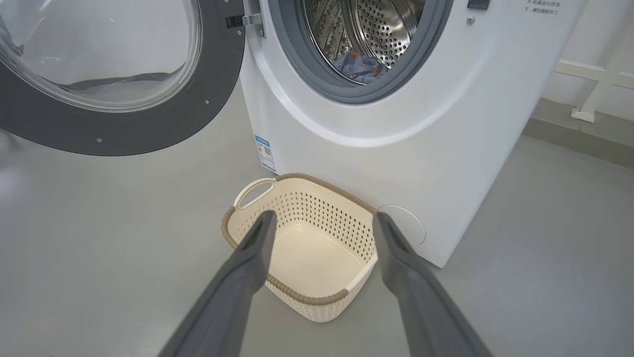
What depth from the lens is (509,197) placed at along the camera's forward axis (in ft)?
2.18

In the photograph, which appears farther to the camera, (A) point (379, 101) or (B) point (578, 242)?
(B) point (578, 242)

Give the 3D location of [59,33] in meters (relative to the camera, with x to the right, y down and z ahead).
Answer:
(-0.318, -0.177, 0.285)

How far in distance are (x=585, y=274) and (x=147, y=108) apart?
36.21 inches

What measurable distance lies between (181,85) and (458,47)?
1.441ft

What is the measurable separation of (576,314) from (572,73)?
0.81m

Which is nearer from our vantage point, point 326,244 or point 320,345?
point 320,345

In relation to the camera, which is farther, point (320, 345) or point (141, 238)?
point (141, 238)

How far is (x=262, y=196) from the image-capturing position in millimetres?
521

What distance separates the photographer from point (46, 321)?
1.439ft

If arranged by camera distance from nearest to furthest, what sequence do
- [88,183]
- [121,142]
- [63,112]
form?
[63,112]
[121,142]
[88,183]

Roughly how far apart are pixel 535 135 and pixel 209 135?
1.26 metres

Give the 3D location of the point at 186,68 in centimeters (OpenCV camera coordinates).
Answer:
(-22.6, -18.9, 42.3)

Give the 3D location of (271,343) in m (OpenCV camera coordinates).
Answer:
(-0.075, 0.281, 0.407)

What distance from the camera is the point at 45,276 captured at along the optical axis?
0.52 meters

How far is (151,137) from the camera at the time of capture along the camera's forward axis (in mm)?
460

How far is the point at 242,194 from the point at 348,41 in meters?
0.46

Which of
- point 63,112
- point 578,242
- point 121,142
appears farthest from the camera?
point 578,242

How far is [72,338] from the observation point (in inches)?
16.34

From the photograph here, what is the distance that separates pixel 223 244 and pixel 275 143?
28.1 cm

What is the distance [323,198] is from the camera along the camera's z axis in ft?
1.77

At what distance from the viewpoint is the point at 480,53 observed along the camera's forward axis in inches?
10.73

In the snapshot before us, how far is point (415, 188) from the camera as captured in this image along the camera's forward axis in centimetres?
41.9
